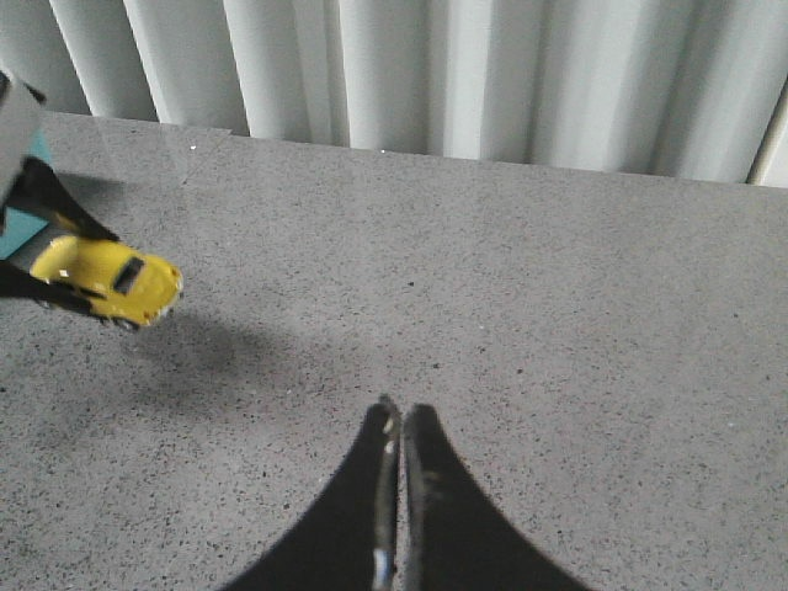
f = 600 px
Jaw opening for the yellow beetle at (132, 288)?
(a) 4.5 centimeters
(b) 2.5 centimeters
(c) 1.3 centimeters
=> a
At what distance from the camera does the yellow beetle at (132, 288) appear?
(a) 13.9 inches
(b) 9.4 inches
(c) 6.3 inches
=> a
